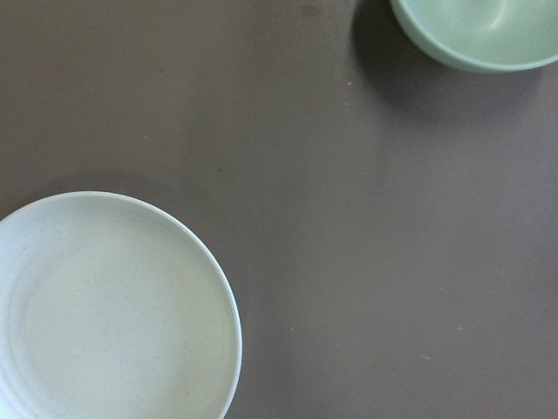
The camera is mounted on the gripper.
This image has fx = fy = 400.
Q1. Pixel (302, 24) — depth? I need it in centimetres. Just the number.
A1. 28.2

Q2. Pixel (379, 71) — depth? I need it in centimetres. Just the number.
A2. 28.2

Q3. Pixel (474, 202) — depth? I need it in centimetres. Just the number.
A3. 28.5

Q4. Pixel (225, 59) — depth? I need it in centimetres. Just the number.
A4. 28.3

Q5. Pixel (121, 285) — depth? I need it in centimetres. Just the number.
A5. 28.7

Q6. Pixel (85, 371) — depth? I need it in centimetres. Just the number.
A6. 28.8

Q7. How far would I have to move to get from pixel (225, 59) to pixel (92, 346) in a straight line? I need it in centimetres. Just the number.
A7. 22.4

